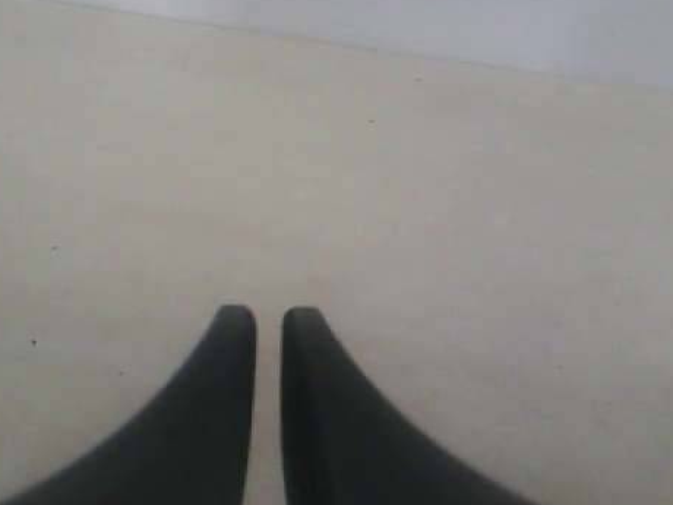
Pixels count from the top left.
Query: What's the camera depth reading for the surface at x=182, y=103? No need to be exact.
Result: 21 inches
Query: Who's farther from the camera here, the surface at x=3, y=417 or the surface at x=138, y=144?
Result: The surface at x=138, y=144
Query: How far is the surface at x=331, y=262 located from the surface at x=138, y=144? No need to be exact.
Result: 7 inches
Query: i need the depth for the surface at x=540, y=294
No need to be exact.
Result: 17 inches
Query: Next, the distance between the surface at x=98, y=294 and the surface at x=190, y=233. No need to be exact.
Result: 3 inches
